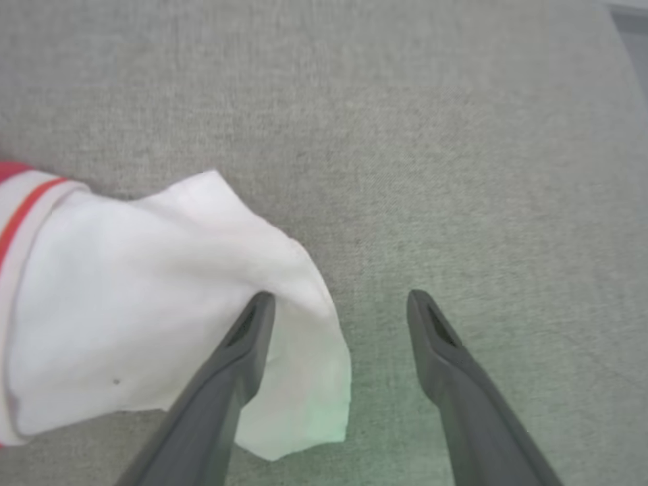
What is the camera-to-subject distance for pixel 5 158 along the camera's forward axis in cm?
12.2

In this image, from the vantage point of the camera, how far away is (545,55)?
187 mm

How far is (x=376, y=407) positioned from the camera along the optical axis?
12.6 cm

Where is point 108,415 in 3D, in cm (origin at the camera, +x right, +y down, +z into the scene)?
(-7.5, 6.0, 11.6)

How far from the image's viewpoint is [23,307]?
0.082 metres

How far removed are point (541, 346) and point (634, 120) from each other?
0.511 feet

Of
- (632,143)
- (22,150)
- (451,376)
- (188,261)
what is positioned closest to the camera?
(451,376)

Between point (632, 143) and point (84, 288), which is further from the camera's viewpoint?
point (632, 143)

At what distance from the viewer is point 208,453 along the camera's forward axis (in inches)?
2.45

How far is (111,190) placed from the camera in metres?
0.125

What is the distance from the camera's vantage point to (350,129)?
14.7 centimetres

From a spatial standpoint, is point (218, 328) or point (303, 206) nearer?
point (218, 328)

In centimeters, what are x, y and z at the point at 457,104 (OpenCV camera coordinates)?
(6.6, -6.8, 16.2)

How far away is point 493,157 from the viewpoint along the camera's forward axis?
0.158m

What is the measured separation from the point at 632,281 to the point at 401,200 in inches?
4.86

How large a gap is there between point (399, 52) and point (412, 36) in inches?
0.58

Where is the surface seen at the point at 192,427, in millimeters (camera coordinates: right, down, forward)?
(-25, 35, 63)

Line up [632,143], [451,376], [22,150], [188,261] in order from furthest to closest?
[632,143] > [22,150] > [188,261] > [451,376]

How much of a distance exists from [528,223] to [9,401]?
0.635ft

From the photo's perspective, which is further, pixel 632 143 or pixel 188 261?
pixel 632 143

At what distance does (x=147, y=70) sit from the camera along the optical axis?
139mm

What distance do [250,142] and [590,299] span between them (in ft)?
0.551

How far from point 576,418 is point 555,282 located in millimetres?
58
